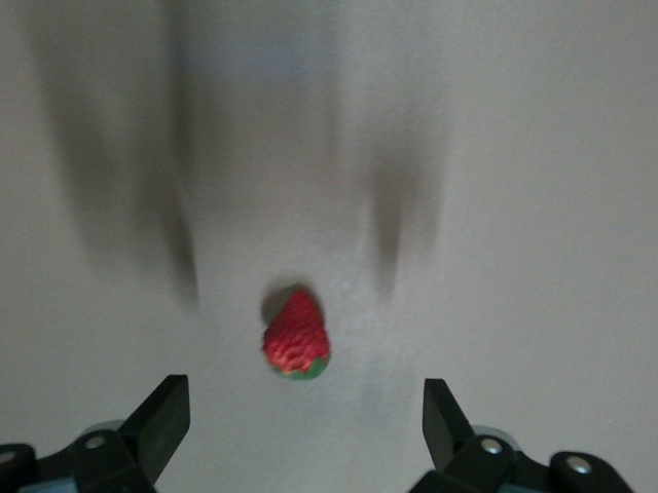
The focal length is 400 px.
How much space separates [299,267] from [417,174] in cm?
6.7

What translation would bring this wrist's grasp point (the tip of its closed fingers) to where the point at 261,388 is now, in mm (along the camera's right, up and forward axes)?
(-26, -9, 42)

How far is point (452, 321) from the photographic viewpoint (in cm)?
19.9

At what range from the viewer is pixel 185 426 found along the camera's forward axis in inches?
5.84

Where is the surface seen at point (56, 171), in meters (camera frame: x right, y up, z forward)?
(-0.112, 0.032, 0.160)

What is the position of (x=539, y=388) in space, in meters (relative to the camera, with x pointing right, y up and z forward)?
(0.114, -0.076, 0.218)

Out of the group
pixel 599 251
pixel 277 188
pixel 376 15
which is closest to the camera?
pixel 376 15

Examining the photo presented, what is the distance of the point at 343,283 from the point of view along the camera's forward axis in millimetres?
187

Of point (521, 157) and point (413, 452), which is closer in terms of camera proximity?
point (521, 157)

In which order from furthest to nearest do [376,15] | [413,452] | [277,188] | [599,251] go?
1. [413,452]
2. [599,251]
3. [277,188]
4. [376,15]

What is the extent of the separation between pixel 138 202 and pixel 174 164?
23 millimetres

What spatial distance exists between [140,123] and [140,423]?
0.360 ft

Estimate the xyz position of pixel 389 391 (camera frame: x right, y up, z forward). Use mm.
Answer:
(30, -75, 212)

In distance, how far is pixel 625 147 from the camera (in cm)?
17.1

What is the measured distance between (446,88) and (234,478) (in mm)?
232

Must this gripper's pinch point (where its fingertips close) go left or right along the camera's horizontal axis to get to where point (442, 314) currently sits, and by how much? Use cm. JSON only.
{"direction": "right", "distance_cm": 6.5}

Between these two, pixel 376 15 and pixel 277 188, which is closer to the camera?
pixel 376 15

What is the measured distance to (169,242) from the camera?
0.174m

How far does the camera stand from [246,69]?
0.495ft

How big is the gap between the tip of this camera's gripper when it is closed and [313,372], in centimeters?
1.3

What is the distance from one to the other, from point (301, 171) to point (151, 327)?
10.4 centimetres

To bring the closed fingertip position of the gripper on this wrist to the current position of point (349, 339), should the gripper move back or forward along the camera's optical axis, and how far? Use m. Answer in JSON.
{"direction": "forward", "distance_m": 0.035}

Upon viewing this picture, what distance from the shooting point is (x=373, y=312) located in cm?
19.4

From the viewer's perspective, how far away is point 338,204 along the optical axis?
17.3cm

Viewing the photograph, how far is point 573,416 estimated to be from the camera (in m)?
0.227

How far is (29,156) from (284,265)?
0.364 feet
